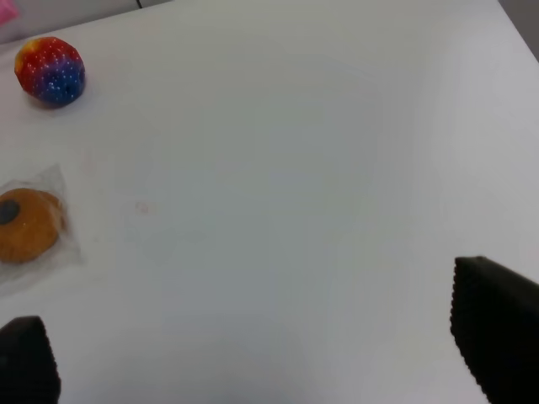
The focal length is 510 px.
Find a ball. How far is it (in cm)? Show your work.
Position in the image: (49, 66)
Endpoints: (37, 97), (65, 42)
Size in the image = sqrt((65 - 37)**2 + (97 - 42)**2) = 62 px
True size ~ 6.7 cm
Depth = focal length * true size / size in the image = 510 * 6.7 / 62 = 55.1 cm
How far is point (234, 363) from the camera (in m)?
0.379
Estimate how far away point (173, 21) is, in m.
0.680
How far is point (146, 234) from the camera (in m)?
0.464
